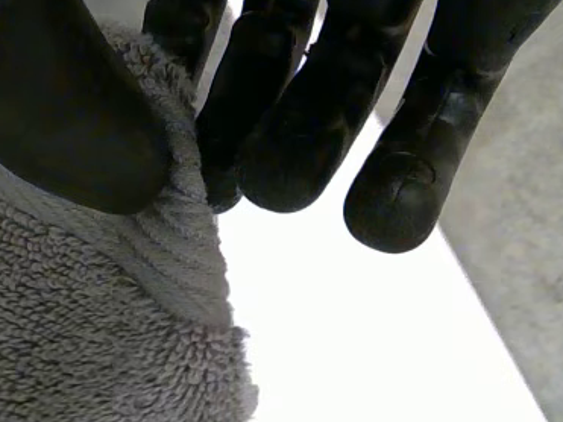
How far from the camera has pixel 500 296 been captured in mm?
629

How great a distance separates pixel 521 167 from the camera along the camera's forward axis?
620 mm

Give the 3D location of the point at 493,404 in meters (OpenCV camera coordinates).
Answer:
(0.189, 0.174, 0.549)

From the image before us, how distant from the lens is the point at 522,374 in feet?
2.013

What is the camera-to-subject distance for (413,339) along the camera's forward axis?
0.518 metres

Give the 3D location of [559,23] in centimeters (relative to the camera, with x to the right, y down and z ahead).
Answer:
(25.5, -17.2, 60.3)

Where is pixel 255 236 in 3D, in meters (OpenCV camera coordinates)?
(-0.020, 0.019, 0.447)

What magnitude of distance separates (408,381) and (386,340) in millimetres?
36

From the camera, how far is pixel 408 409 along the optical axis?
465mm

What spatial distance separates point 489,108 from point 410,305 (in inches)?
9.02

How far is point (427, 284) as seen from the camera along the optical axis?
1.912ft

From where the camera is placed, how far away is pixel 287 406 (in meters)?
0.383

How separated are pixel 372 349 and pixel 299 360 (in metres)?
0.085

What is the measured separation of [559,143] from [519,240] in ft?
0.319

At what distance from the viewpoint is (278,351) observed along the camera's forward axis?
15.81 inches

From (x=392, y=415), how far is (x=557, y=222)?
0.892 ft

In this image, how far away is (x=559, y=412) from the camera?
1.951ft
